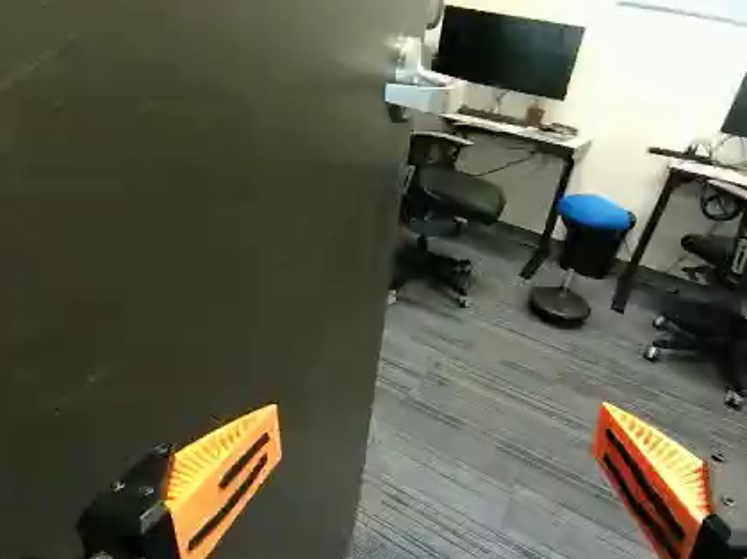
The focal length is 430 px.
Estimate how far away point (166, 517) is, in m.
0.116
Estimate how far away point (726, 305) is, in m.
1.896
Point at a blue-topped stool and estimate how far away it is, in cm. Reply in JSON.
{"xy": [598, 225], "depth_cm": 181.8}
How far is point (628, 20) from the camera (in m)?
2.289
